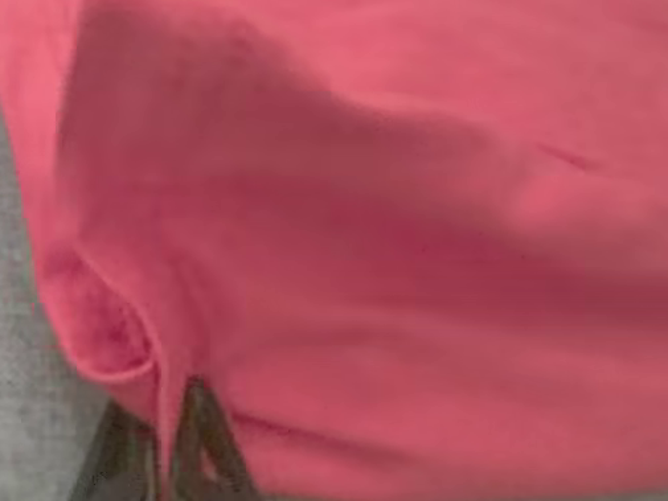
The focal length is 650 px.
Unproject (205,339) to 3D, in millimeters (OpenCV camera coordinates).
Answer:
(-20, 14, 101)

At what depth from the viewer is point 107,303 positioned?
9.3cm

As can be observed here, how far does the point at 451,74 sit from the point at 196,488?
12.6 centimetres

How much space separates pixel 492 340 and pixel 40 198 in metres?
0.086

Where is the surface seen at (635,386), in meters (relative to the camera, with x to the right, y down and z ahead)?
(0.059, 0.028, 0.144)

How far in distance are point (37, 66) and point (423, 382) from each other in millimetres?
89

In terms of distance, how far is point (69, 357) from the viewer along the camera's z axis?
84 millimetres

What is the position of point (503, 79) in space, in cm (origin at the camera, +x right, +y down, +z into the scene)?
(4.0, -4.1, 18.1)

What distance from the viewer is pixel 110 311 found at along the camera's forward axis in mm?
93

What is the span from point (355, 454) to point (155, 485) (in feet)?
0.131

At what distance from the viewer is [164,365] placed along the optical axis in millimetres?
88

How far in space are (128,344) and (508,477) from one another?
0.071m

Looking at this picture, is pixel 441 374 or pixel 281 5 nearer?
pixel 441 374

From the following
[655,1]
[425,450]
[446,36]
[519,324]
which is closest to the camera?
[425,450]

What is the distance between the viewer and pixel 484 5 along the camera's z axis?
0.645 ft

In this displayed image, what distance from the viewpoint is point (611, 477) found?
0.133 metres

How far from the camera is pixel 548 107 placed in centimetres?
18.4

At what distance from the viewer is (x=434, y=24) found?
179mm

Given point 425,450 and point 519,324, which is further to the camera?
point 519,324

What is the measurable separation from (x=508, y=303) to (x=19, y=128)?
0.093m

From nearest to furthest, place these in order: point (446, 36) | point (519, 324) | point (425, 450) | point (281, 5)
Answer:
point (425, 450) → point (519, 324) → point (281, 5) → point (446, 36)

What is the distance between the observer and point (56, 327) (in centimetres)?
8.7

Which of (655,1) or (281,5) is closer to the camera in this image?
(281,5)
